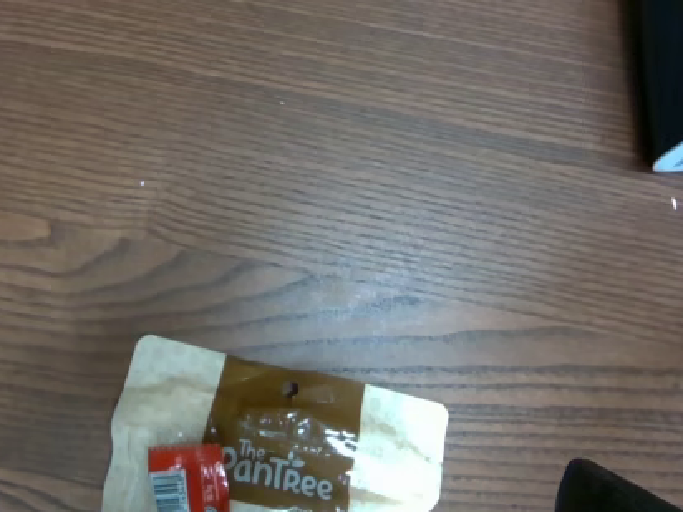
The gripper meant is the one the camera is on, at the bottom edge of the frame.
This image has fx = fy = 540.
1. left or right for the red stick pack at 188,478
left
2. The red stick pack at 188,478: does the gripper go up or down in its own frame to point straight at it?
down
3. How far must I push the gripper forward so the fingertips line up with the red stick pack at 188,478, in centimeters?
10 cm
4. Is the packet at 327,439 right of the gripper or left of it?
right
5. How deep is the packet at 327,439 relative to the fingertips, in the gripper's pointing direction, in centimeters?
12 cm
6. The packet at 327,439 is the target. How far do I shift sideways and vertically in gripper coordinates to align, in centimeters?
3 cm to the right and 9 cm down
